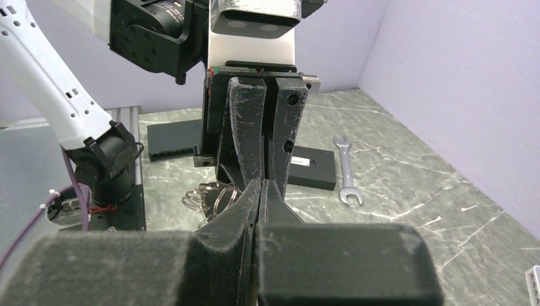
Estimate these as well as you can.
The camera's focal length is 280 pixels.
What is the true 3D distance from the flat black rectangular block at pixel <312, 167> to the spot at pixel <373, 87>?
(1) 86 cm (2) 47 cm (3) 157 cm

2

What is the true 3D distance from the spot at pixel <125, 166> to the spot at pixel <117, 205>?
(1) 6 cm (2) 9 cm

2

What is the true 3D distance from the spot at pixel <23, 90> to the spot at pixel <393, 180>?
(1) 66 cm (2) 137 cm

1

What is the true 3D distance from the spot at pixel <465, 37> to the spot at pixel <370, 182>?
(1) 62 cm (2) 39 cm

2

